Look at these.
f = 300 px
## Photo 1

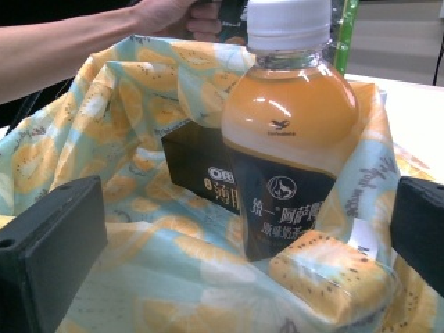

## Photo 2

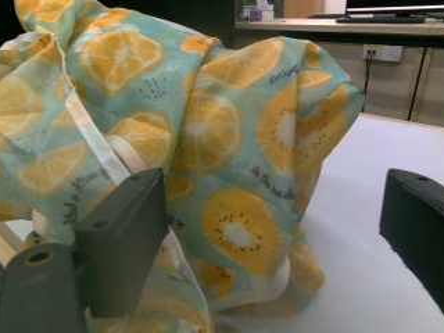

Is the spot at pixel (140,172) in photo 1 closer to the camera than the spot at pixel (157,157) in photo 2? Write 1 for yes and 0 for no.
0
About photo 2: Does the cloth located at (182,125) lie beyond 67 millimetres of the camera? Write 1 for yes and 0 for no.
1
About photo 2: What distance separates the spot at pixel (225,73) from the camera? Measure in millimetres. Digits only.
164
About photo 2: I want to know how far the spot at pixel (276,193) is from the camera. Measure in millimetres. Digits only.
148
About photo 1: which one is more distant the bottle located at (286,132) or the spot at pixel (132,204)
spot at pixel (132,204)
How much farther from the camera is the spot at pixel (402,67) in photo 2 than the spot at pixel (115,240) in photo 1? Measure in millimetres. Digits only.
1236
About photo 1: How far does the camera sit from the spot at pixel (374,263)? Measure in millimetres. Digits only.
92
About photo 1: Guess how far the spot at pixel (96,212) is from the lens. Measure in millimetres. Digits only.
81
